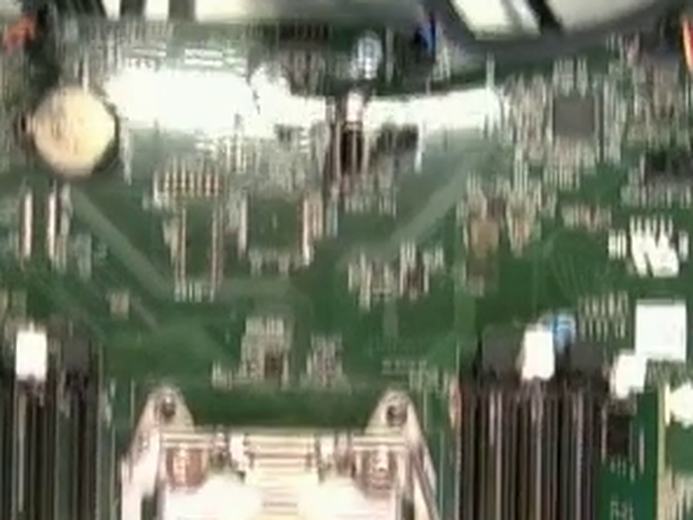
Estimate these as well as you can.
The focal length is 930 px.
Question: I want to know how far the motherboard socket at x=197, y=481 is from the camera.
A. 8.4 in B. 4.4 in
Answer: A.

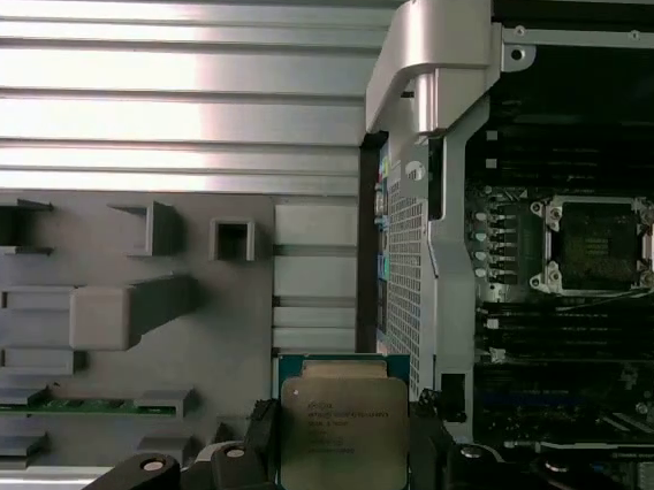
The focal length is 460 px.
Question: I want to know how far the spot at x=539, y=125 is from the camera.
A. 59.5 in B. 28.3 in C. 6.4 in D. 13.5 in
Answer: D.

